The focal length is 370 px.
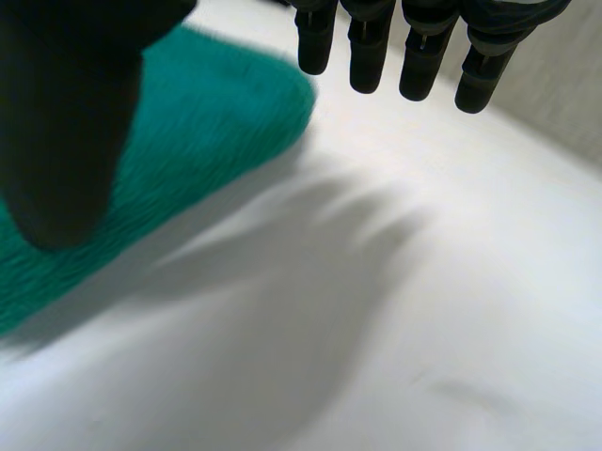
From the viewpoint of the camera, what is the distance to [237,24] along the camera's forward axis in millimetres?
413

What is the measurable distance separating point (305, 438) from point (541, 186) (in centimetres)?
36.4

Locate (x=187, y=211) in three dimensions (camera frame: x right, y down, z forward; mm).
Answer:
(-55, -5, 184)

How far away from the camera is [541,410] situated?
0.159m

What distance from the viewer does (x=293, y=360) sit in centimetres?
14.3

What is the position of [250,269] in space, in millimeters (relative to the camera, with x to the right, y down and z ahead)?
(-21, 21, 169)

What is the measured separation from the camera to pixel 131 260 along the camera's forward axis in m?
0.155

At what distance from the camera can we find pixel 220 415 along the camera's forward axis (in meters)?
0.122

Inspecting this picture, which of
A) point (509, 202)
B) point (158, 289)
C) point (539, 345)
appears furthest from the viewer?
point (509, 202)

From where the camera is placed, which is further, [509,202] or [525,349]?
[509,202]

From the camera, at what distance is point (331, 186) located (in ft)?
0.770

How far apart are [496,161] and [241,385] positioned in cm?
35.5

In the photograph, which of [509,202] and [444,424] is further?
[509,202]

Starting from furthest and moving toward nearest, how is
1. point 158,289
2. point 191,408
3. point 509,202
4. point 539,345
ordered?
point 509,202
point 539,345
point 158,289
point 191,408

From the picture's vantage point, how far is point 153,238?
16.7 cm

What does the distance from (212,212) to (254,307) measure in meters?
0.058

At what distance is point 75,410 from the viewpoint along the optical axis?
0.368ft

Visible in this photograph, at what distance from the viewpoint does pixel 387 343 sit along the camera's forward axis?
0.522ft

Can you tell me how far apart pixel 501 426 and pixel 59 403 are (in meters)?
0.160

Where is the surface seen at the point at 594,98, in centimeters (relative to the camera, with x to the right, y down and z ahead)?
(39.3, -16.5, 48.7)

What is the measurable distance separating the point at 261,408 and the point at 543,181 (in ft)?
1.266

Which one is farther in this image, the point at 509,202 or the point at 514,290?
the point at 509,202

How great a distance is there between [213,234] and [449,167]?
22.9 cm
